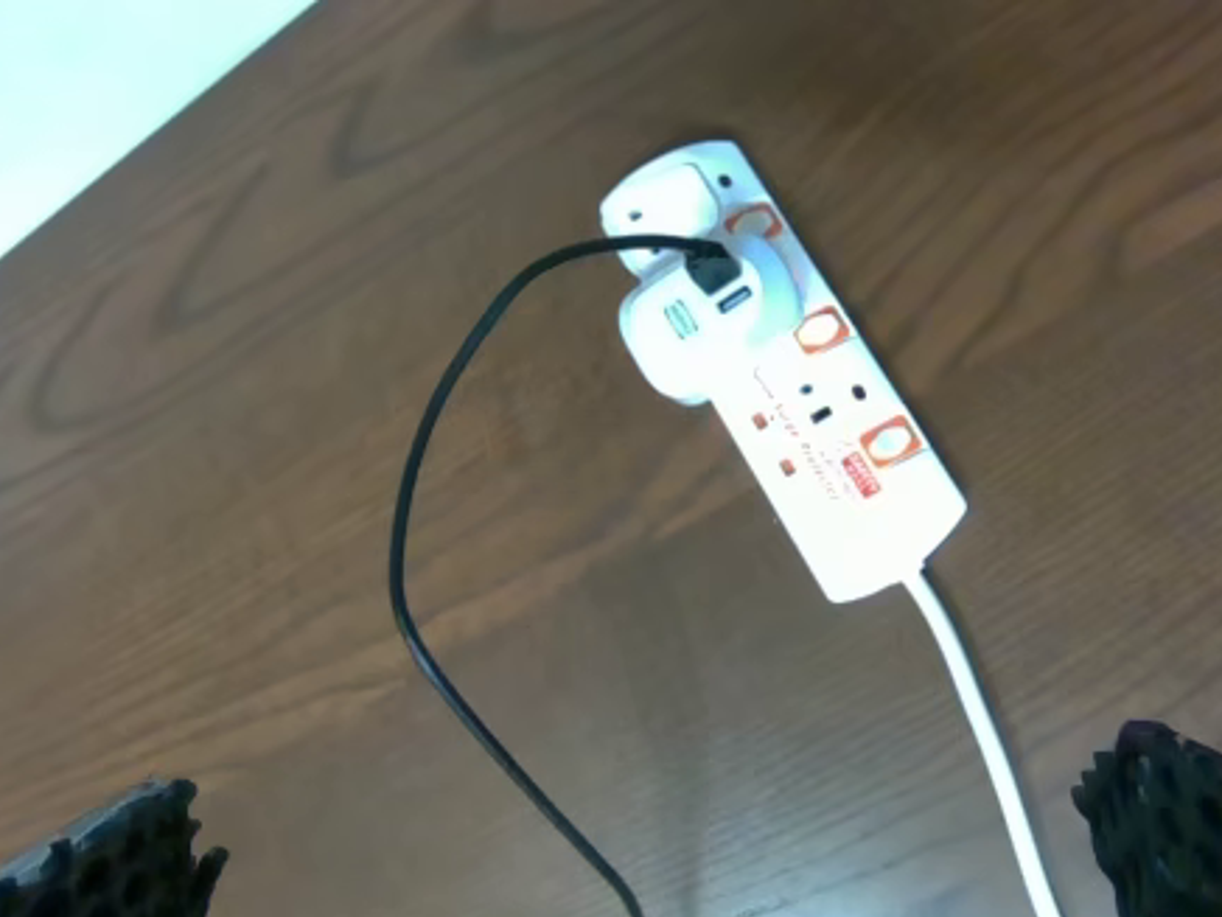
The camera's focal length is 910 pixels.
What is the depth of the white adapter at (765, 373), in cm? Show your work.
Real size ≈ 20.7 cm
Edge pixels: (633, 172), (902, 579)
Size in the image = √((902 − 633)² + (579 − 172)²) = 488 px
Distance = focal length × real size ÷ size in the image = 910 × 20.7 ÷ 488 = 38.6 cm
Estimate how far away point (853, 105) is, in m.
0.395
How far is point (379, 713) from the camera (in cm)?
44.4
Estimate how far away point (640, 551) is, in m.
0.409
